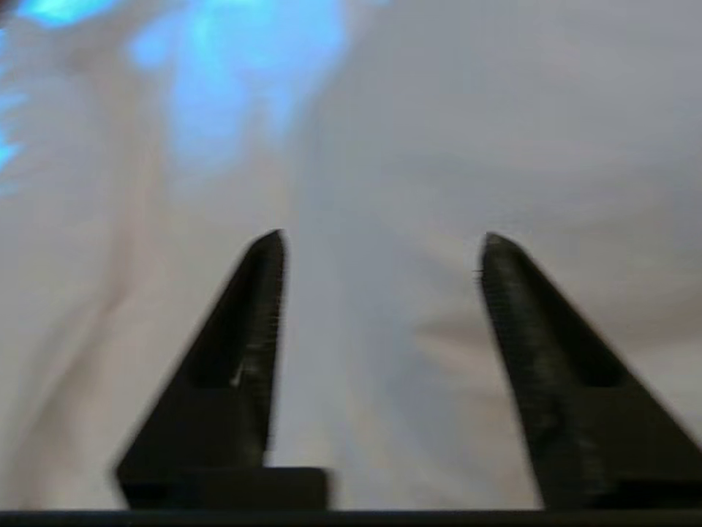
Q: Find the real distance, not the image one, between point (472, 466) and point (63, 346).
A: 41.1 cm
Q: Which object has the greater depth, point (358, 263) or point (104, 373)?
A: point (104, 373)
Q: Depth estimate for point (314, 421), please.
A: 28.5 cm
